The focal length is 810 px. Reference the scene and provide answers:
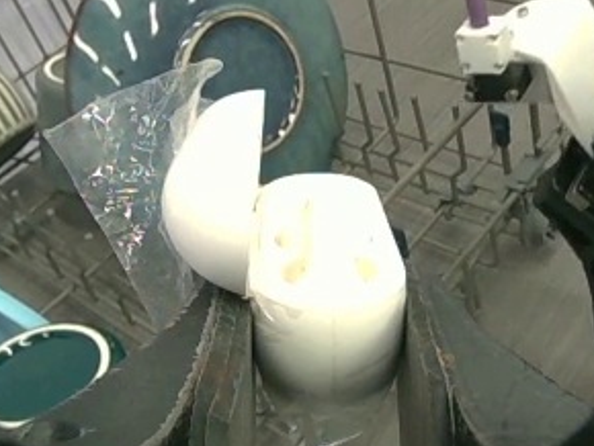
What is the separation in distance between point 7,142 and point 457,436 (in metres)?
0.620

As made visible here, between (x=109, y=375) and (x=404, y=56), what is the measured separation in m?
0.674

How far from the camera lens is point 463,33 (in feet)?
1.022

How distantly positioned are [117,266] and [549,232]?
308 mm

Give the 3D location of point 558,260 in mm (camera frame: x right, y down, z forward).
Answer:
(172, 25, 520)

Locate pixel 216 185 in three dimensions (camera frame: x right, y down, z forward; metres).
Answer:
(-0.012, -0.006, 0.120)

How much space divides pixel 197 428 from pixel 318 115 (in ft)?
1.569

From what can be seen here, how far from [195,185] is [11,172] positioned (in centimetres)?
63.0

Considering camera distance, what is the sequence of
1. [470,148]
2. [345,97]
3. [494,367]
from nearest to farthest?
[494,367], [345,97], [470,148]

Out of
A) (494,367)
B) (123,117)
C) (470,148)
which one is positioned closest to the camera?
(494,367)

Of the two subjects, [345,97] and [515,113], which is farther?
[515,113]

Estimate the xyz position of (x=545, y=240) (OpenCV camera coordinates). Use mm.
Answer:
(168, 12, 535)

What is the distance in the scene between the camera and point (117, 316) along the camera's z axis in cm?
57.2

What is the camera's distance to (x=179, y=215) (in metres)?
0.119

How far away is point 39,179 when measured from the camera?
0.694 metres

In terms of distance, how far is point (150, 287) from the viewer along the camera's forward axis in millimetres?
152

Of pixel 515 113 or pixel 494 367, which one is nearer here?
pixel 494 367

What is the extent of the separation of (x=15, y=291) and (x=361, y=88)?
0.331m

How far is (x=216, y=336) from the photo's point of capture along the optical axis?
0.337 ft

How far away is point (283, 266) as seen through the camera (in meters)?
0.119

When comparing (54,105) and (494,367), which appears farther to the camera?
(54,105)

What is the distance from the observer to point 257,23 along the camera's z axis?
0.508 metres

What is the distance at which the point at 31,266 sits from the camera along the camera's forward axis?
630 millimetres
